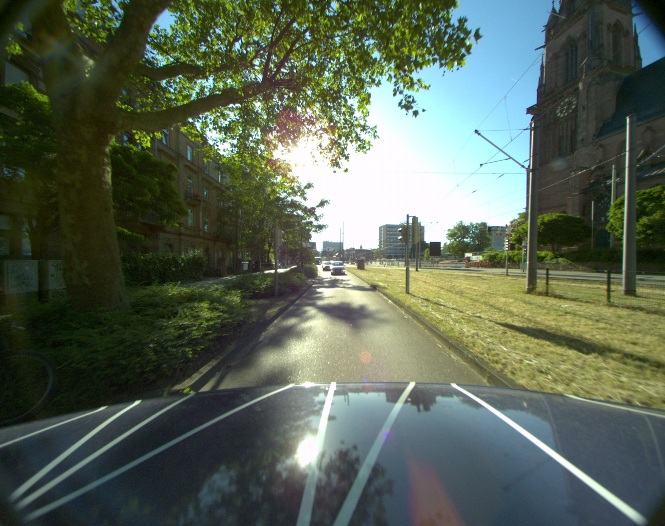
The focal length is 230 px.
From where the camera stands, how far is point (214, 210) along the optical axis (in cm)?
3120

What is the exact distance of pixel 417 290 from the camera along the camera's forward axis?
11559 mm

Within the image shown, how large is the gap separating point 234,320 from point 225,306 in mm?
436

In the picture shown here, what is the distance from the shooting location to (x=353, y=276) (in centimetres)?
2105

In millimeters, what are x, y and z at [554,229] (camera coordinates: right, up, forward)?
(27878, 4485, 29567)

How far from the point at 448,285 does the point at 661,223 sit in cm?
2189

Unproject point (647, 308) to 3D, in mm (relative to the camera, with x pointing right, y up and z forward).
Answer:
(9796, -1328, 7290)

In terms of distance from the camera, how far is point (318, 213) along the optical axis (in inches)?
1311

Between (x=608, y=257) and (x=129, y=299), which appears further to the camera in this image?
(x=608, y=257)

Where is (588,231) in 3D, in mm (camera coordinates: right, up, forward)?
(31570, 4184, 28914)

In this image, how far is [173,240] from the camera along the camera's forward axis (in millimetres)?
22911

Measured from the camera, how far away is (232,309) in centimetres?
578

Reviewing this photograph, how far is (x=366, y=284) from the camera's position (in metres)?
14.8

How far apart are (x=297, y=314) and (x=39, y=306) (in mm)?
8400

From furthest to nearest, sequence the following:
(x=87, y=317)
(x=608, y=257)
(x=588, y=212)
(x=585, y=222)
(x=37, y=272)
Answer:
(x=588, y=212) → (x=585, y=222) → (x=608, y=257) → (x=37, y=272) → (x=87, y=317)

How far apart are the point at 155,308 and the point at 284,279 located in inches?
315

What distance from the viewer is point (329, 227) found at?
33133 mm

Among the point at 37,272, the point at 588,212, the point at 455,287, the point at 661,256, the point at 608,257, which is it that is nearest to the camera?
the point at 37,272

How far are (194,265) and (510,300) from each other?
57.9 ft

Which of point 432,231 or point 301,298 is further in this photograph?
point 432,231

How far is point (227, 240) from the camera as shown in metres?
32.8

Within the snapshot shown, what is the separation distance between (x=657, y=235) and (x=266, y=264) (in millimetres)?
42349

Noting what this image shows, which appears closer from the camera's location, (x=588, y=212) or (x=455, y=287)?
(x=455, y=287)
